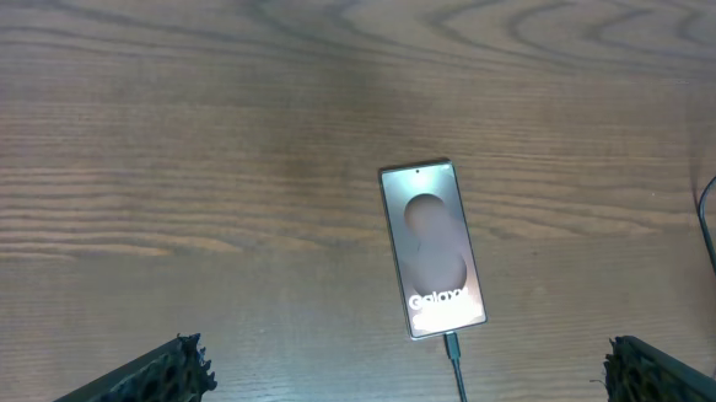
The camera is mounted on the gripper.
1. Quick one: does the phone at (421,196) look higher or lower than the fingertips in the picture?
higher
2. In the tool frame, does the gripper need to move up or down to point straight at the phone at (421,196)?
down
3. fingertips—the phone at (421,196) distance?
30.2 cm
